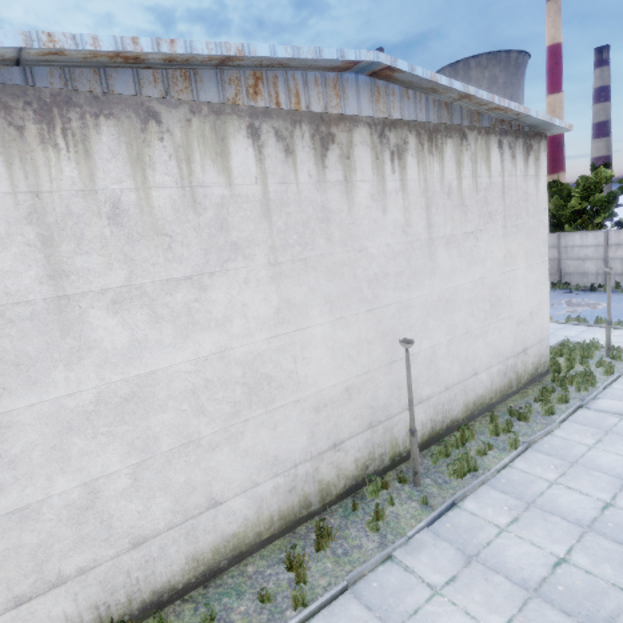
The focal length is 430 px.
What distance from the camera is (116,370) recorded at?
6.28 metres

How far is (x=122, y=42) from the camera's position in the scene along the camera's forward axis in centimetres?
539

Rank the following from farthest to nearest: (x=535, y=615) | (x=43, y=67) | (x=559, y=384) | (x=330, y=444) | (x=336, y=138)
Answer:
(x=559, y=384)
(x=330, y=444)
(x=336, y=138)
(x=535, y=615)
(x=43, y=67)

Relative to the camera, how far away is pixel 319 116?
8.12 meters

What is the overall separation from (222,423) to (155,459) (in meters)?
1.20

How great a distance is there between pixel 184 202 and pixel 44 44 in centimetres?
252

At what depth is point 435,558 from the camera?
24.5ft

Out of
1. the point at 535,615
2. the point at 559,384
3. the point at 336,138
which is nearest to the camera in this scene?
the point at 535,615

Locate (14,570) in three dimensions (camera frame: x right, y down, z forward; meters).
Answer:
(-3.98, 3.45, 5.71)

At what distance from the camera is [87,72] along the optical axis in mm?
5702

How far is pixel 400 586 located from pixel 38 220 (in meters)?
7.70

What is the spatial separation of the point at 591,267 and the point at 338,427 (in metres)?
26.7

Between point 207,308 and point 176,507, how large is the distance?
3299 millimetres

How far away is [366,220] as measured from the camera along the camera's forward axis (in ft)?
29.8

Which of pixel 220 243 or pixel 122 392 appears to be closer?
pixel 122 392

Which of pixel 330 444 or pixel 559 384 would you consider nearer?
pixel 330 444

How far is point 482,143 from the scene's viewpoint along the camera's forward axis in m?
11.4

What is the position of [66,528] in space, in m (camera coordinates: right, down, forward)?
(-3.48, 3.07, 6.05)

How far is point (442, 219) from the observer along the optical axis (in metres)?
10.7

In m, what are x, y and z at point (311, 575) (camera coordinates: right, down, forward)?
(-0.01, 4.53, 7.42)

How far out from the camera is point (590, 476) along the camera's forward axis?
9.23 metres

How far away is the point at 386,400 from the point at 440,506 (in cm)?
239

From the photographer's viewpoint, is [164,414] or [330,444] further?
[330,444]
